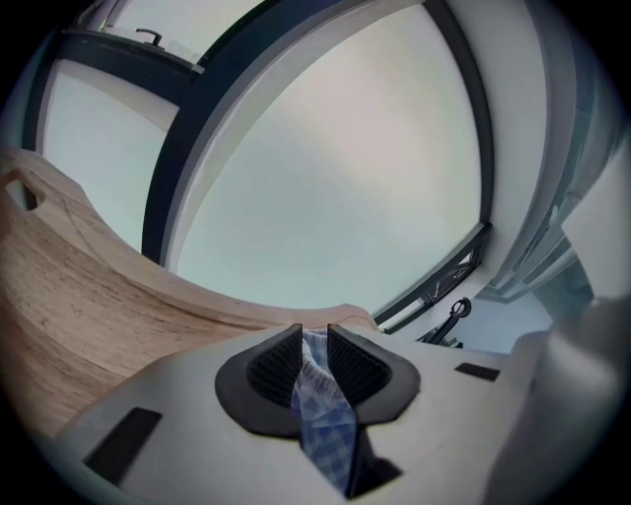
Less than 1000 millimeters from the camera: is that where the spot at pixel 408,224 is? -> Yes
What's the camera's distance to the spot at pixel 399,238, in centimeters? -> 76.3 centimeters from the camera.
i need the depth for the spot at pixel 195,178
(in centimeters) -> Close to 35.3 centimeters.
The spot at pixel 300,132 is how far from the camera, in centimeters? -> Its depth is about 36.2 centimeters.
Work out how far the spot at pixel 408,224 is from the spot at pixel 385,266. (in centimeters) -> Looks like 31.3 centimeters.
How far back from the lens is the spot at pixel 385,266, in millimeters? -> Estimated at 903 millimeters.
